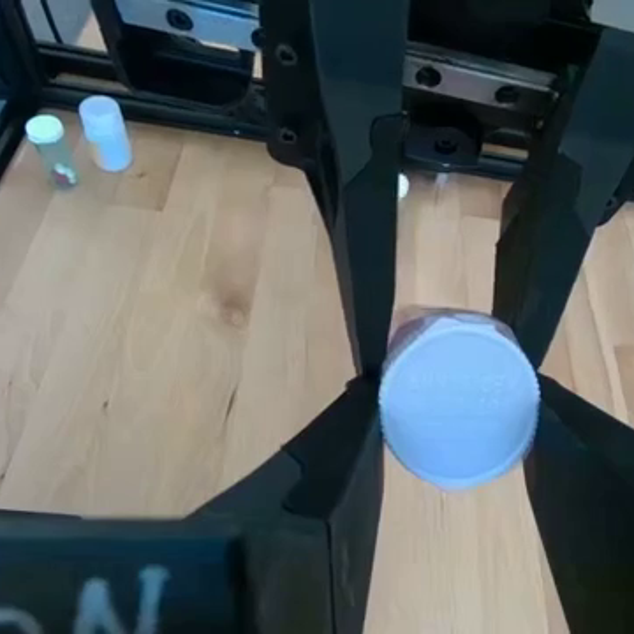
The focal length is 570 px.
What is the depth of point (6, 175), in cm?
50.7
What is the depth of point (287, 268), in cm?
51.1
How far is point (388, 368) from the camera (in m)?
0.09
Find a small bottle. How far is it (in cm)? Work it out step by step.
Location: (43, 125)
Edge pixels: (40, 115), (62, 187)
Size in pixels = sqrt((62 - 40)^2 + (187 - 115)^2) = 75 px
True size ≈ 6.6 cm
Distance = focal length * true size / size in pixels = 570 * 6.6 / 75 = 50.2 cm
